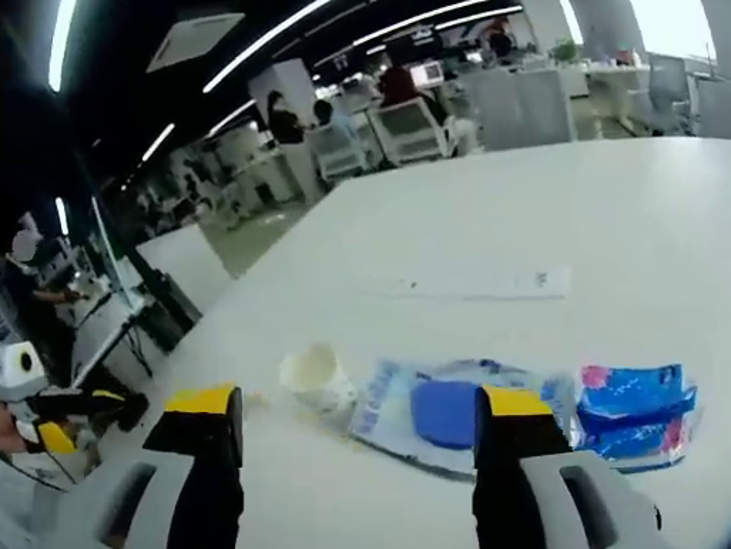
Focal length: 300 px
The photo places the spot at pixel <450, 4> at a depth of 3.52 metres.
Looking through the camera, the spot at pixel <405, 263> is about 0.53 metres away.
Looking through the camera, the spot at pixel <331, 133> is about 2.68 metres away.
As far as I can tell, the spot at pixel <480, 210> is 0.57 metres from the camera.
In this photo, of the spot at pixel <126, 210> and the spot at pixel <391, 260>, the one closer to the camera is the spot at pixel <391, 260>.
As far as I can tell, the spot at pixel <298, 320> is 0.52 metres from the camera.
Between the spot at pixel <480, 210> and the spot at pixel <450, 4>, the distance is 5.55 metres.
